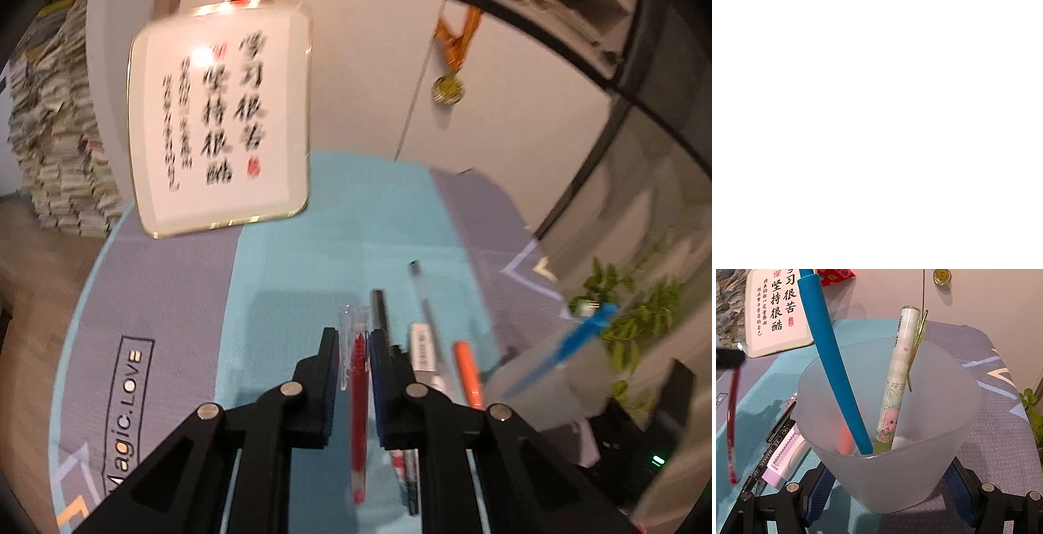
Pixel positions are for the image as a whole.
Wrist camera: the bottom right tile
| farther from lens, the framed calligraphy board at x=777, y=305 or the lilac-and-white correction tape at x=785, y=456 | framed calligraphy board |
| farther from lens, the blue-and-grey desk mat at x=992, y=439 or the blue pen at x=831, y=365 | blue-and-grey desk mat |
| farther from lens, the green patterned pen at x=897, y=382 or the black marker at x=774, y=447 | black marker |
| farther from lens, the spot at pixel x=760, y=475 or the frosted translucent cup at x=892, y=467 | spot at pixel x=760, y=475 |
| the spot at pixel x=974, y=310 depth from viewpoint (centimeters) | 45.2 |
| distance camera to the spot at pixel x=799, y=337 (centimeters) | 31.0 |
